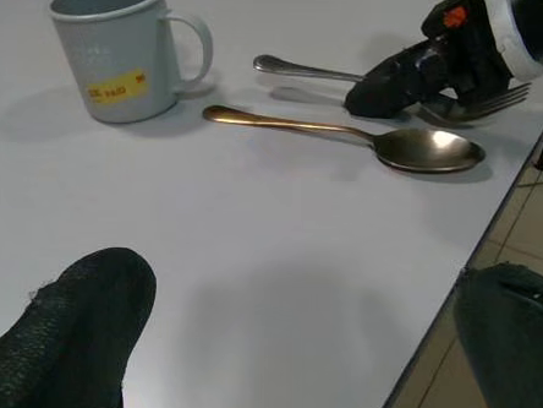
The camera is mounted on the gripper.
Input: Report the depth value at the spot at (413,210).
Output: It's roughly 279 mm from the lens.
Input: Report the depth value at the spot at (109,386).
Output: It's roughly 76 mm from the lens.
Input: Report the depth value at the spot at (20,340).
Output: It's roughly 63 mm from the lens.
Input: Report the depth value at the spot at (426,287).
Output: It's roughly 239 mm from the lens.
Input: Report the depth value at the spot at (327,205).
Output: It's roughly 285 mm from the lens.
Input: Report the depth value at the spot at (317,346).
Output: It's roughly 215 mm from the lens.
